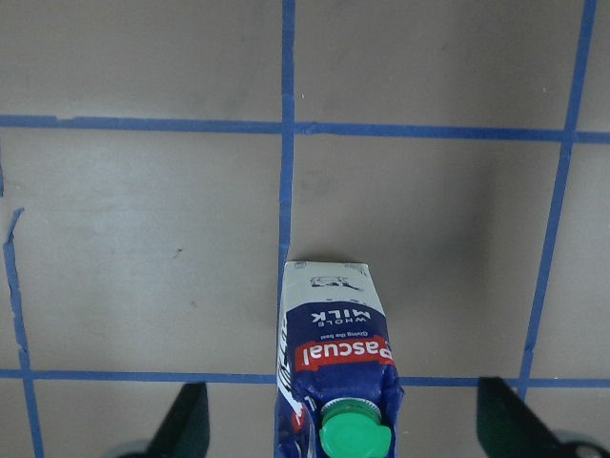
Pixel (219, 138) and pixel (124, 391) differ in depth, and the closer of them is pixel (219, 138).
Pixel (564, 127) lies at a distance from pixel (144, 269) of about 38cm.
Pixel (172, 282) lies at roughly 40cm from the camera.
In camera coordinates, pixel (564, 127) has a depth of 37cm.
